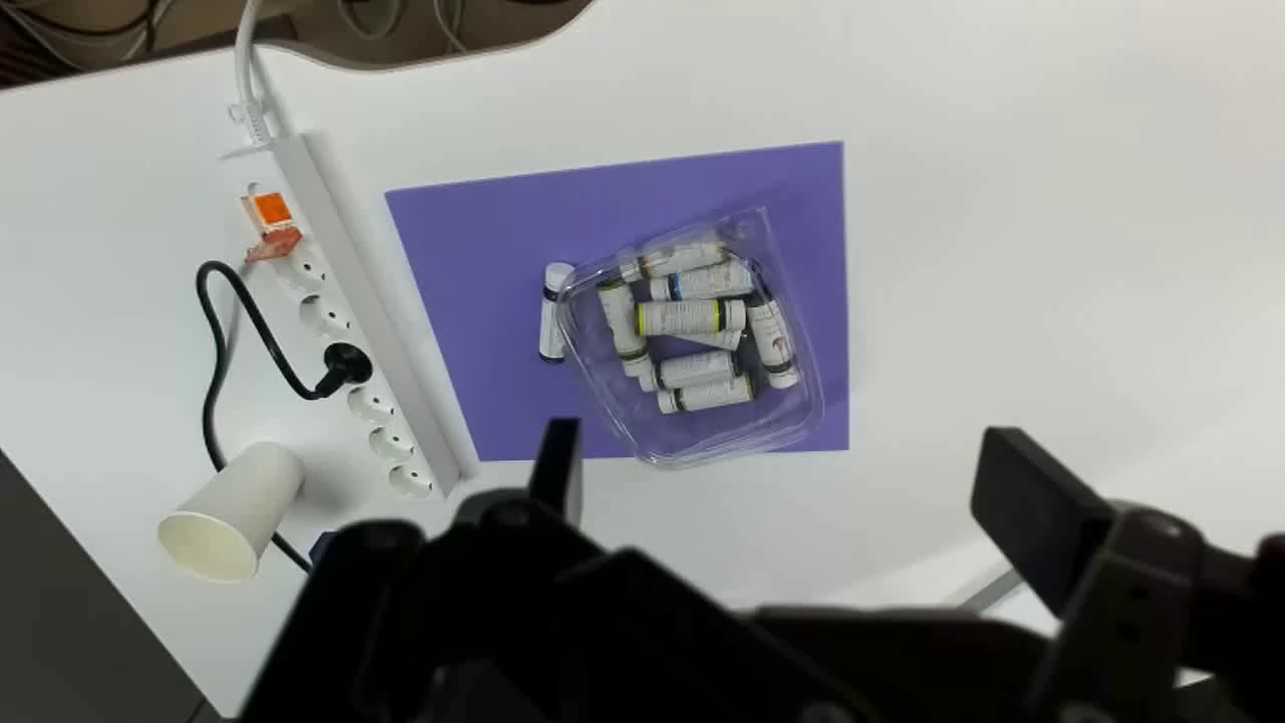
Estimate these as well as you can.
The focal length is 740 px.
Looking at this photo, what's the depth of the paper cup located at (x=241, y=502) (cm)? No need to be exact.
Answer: Approx. 65cm.
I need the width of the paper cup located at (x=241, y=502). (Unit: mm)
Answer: Approx. 77mm.
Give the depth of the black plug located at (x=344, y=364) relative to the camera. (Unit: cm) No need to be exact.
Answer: Approx. 59cm.
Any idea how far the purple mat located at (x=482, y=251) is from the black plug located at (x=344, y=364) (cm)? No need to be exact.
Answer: Approx. 15cm.
